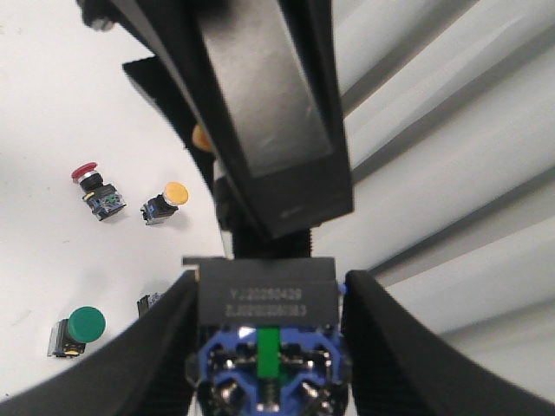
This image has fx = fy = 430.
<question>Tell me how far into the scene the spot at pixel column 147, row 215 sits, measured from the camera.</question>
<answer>Roughly 65.8 cm.</answer>
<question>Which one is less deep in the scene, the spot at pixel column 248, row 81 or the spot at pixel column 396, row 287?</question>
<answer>Should be the spot at pixel column 248, row 81.</answer>
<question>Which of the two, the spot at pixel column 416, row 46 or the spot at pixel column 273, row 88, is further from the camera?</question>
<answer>The spot at pixel column 416, row 46 sits farther back.</answer>
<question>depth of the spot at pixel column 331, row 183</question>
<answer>It's about 8.7 cm away.</answer>
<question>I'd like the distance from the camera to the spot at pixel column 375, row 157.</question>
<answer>It's about 53.4 cm away.</answer>
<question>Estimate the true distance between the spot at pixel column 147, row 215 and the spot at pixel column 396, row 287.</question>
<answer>Around 38.6 cm, point to point.</answer>
